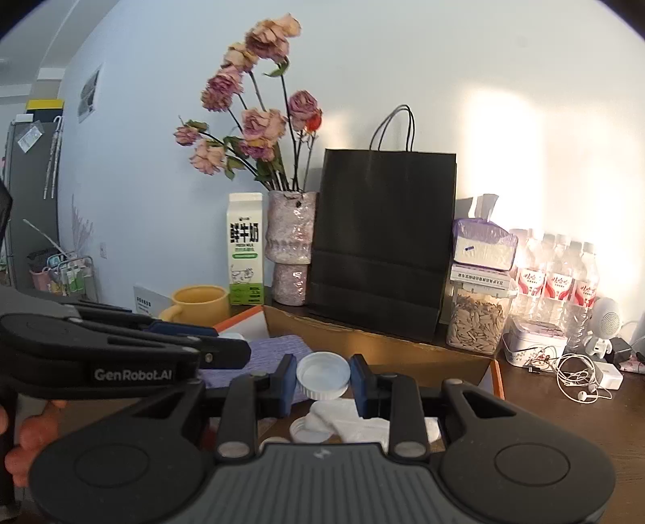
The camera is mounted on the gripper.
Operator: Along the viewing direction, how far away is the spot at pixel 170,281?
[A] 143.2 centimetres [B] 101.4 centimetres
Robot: B
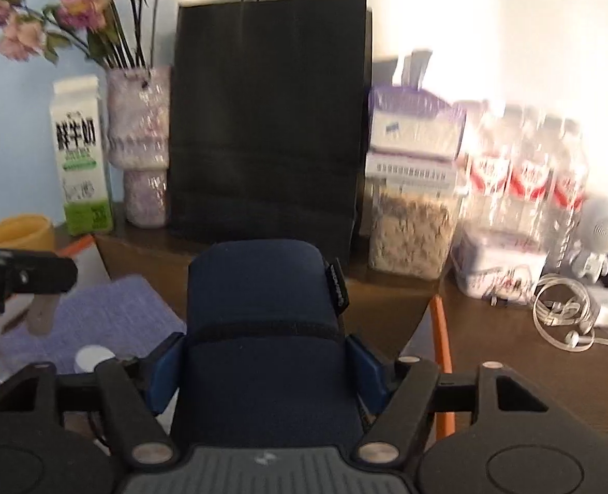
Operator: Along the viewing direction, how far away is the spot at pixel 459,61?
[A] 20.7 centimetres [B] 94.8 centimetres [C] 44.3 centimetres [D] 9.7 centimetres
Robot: C
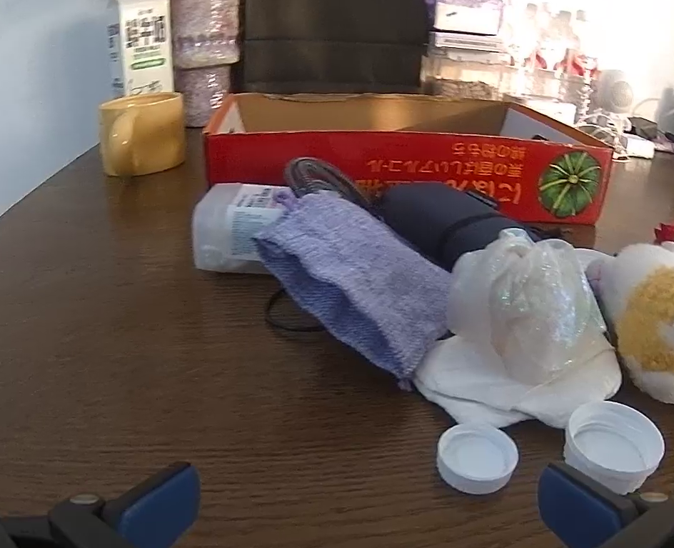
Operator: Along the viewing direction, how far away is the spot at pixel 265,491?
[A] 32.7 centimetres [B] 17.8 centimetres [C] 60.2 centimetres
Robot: B
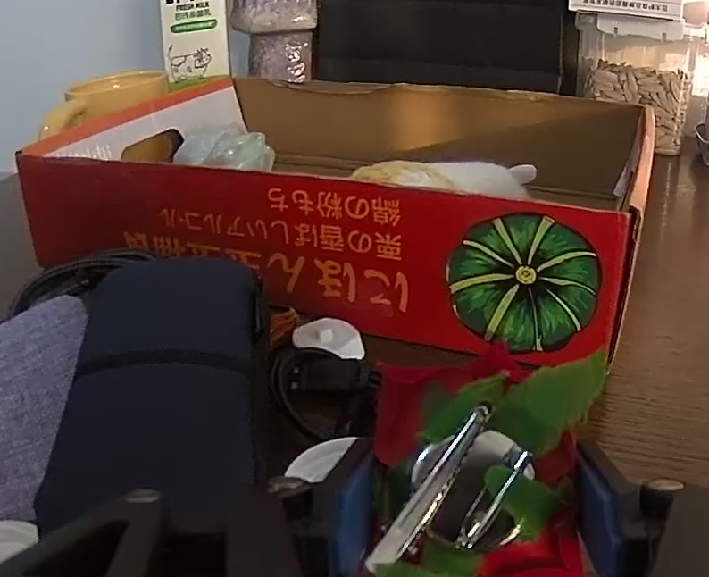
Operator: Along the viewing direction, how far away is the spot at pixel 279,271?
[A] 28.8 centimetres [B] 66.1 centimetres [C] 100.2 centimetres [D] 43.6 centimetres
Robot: A
